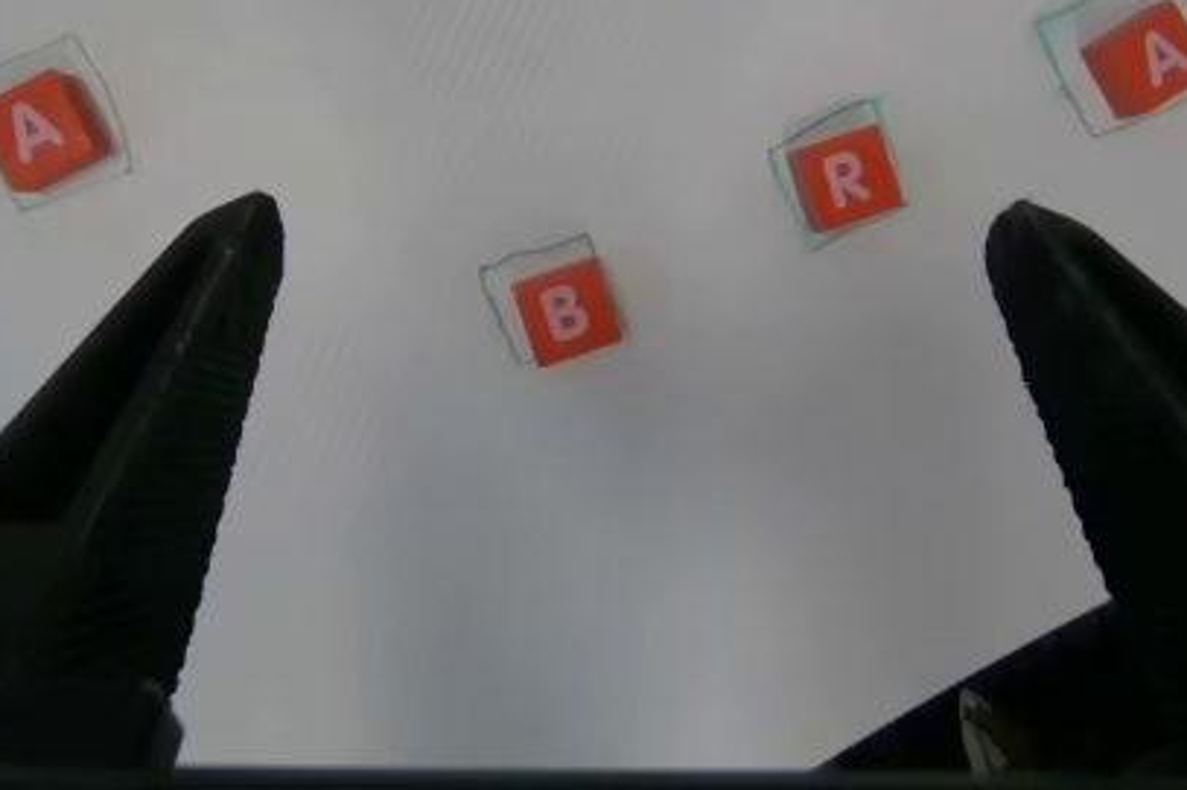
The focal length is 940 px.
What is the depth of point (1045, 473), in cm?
34.1
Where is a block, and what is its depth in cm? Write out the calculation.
Pixel: (36, 120)
Endpoints: (17, 84), (66, 177)
Apparent size = sqrt((66 - 17)^2 + (177 - 84)^2) = 105 px
True size: about 3.3 cm
Depth = focal length * true size / apparent size = 940 * 3.3 / 105 = 29.5 cm
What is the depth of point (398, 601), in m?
0.328
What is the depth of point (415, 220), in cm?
32.3
